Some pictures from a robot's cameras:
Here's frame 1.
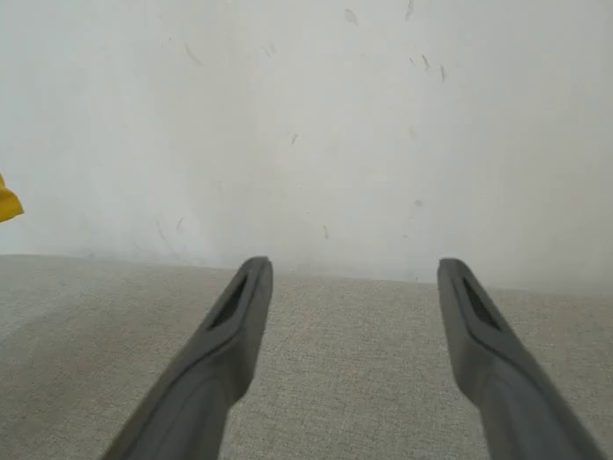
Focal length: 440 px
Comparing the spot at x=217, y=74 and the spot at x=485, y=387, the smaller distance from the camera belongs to the spot at x=485, y=387.
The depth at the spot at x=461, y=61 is 43.2 centimetres.
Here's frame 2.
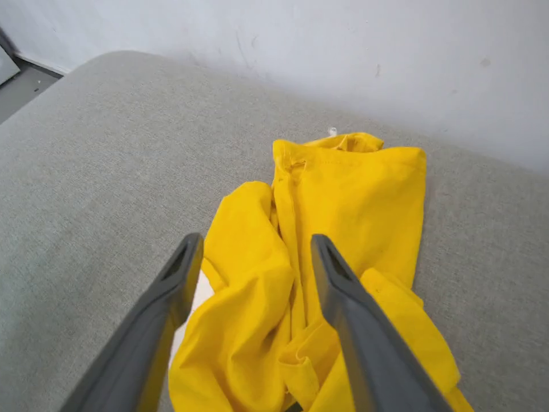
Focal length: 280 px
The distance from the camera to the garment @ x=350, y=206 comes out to 24.0 centimetres.
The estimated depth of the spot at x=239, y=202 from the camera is 24.2 centimetres.
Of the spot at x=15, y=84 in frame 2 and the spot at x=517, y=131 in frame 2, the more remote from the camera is the spot at x=15, y=84 in frame 2.
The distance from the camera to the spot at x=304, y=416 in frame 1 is 28.4 centimetres.
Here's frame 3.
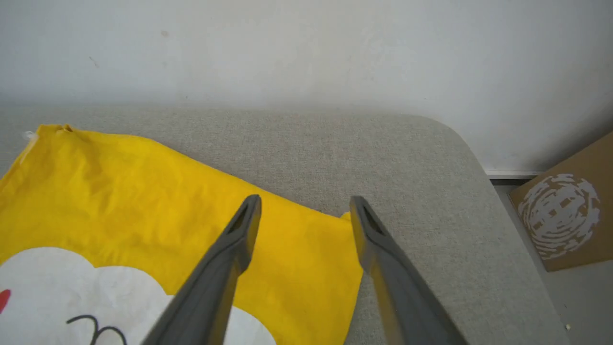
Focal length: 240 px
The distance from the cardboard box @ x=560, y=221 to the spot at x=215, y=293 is 82.9 centimetres.
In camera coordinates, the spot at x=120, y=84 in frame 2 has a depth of 44.6 centimetres.
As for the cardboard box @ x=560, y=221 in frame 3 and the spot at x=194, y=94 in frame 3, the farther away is the cardboard box @ x=560, y=221 in frame 3.
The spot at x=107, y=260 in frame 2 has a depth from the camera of 26.1 centimetres.
